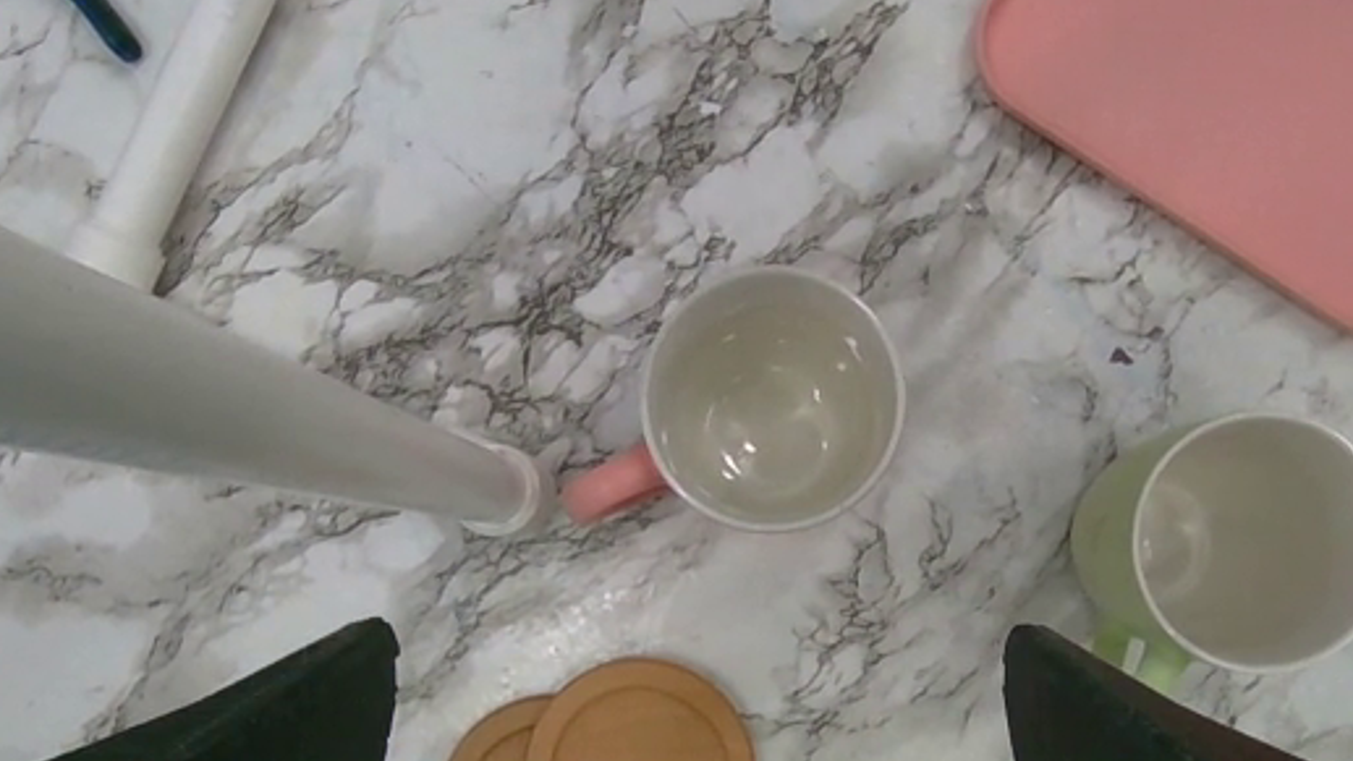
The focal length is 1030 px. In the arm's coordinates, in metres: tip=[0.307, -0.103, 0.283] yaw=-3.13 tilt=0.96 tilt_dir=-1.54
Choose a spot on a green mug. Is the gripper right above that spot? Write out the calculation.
Green mug: pixel (1233, 540)
Where the gripper would land: (745, 620)
Gap right in the picture ≈ 0.187 m
Gap up in the picture ≈ 0.030 m
Picture right, in the arm's axes = (cos(yaw), sin(yaw)) = (cos(-3.13), sin(-3.13)) = (-1.000, -0.012)
Picture up, in the arm's axes = (-sin(yaw), cos(yaw)) = (0.012, -1.000)
Move = gap right · picture right + gap up · picture up = 0.187 · (-1.000, -0.012) + 0.030 · (0.012, -1.000) = (-0.187, -0.032) m
Target = tip + move = (0.307, -0.103) + (-0.187, -0.032) = (0.120, -0.135) m
Length of the move = √((-0.187)² + (-0.032)²) = 0.190 m
Lined up (within 0.02 m)? 0.190 ≥ 0.02, so no
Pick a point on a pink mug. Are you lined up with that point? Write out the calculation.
Pink mug: pixel (773, 383)
Where the gripper would land: (745, 620)
Gap right in the picture ≈ 0.012 m
Gap up in the picture ≈ 0.094 m
Picture right, in the arm's axes = (cos(yaw), sin(yaw)) = (cos(-3.13), sin(-3.13)) = (-1.000, -0.012)
Picture up, in the arm's axes = (-sin(yaw), cos(yaw)) = (0.012, -1.000)
Move = gap right · picture right + gap up · picture up = 0.012 · (-1.000, -0.012) + 0.094 · (0.012, -1.000) = (-0.011, -0.094) m
Target = tip + move = (0.307, -0.103) + (-0.011, -0.094) = (0.296, -0.197) m
Length of the move = √((-0.011)² + (-0.094)²) = 0.095 m
Lined up (within 0.02 m)? 0.095 ≥ 0.02, so no
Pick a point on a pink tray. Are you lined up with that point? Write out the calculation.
Pink tray: pixel (1320, 69)
Where the gripper would land: (745, 620)
Gap right in the picture ≈ 0.238 m
Gap up in the picture ≈ 0.224 m
Picture right, in the arm's axes = (cos(yaw), sin(yaw)) = (cos(-3.13), sin(-3.13)) = (-1.000, -0.012)
Picture up, in the arm's axes = (-sin(yaw), cos(yaw)) = (0.012, -1.000)
Move = gap right · picture right + gap up · picture up = 0.238 · (-1.000, -0.012) + 0.224 · (0.012, -1.000) = (-0.235, -0.227) m
Target = tip + move = (0.307, -0.103) + (-0.235, -0.227) = (0.072, -0.330) m
Length of the move = √((-0.235)² + (-0.227)²) = 0.327 m
Lined up (within 0.02 m)? 0.327 ≥ 0.02, so no
